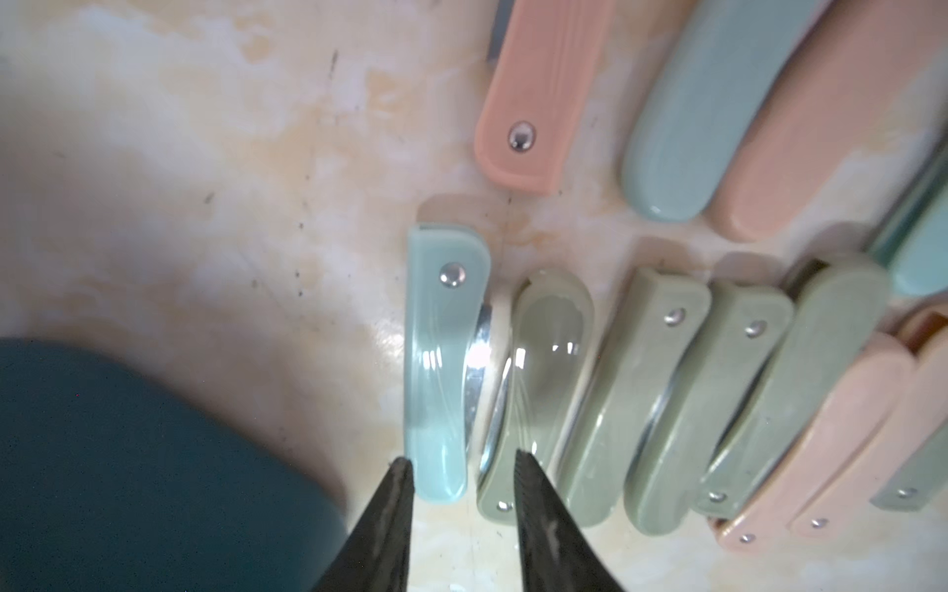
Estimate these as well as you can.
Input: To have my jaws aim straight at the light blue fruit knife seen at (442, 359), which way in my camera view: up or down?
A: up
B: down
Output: A: up
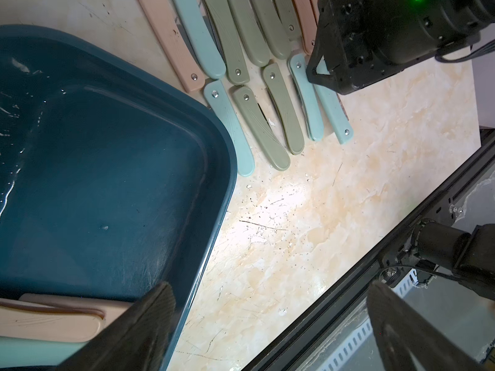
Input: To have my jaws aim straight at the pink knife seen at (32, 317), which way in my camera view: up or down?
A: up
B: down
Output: B: down
